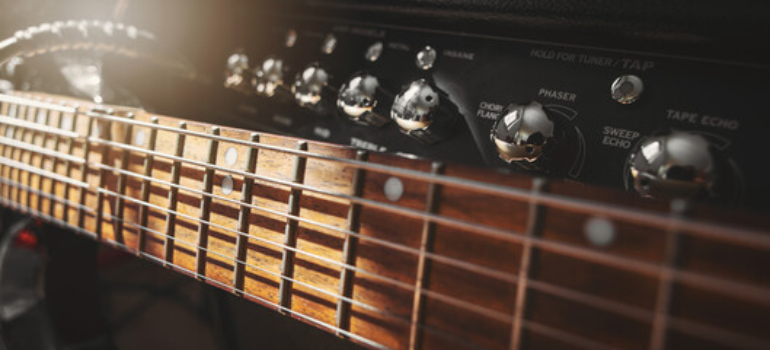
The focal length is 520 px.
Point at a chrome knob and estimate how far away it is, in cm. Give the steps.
Position in the image: (673, 165)
Opposite edges: (629, 168), (715, 164)
Size in pixels = √((715 − 629)² + (168 − 164)²) = 86 px
Actual size ≈ 1.9 cm
Depth = focal length × actual size / size in pixels = 520 × 1.9 / 86 = 11.5 cm
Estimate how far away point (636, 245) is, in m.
0.10
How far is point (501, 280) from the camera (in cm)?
11.2
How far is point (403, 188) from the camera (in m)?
0.13
